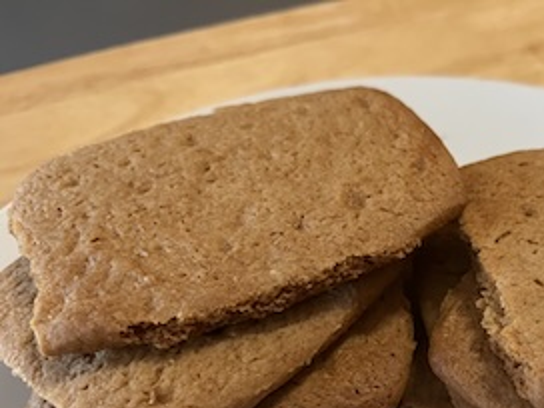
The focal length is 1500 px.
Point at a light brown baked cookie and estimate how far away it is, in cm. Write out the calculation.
Pixel: (227, 217)
Opposite edges: (35, 269), (451, 157)
Apparent size = sqrt((451 - 35)^2 + (269 - 157)^2) = 431 px
True size ≈ 8.0 cm
Distance from the camera = focal length * true size / apparent size = 1500 * 8.0 / 431 = 27.8 cm
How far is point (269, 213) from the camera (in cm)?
27.7
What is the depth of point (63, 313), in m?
0.261
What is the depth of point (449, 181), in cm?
28.8
